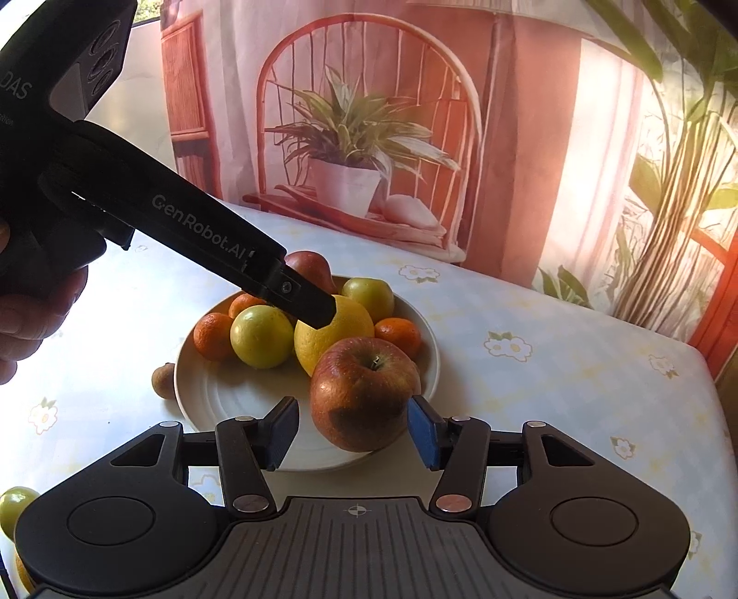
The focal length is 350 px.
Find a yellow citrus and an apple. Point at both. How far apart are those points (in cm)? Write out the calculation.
Yellow citrus: at (352, 321), depth ≈ 22.5 cm
Apple: at (365, 379), depth ≈ 16.6 cm
Offset across the image ≈ 2.9 cm
Depth offset = 22.5 − 16.6 = 5.9 cm
Distance = √(offset across the image² + depth offset²) = √(2.9² + 5.9²) = 6.6 cm
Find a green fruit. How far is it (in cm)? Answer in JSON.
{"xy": [262, 335], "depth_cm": 23.2}
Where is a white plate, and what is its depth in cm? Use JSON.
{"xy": [213, 391], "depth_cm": 24.0}
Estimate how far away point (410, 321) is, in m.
0.276
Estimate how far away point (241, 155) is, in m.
0.614
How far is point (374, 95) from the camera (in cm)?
41.0
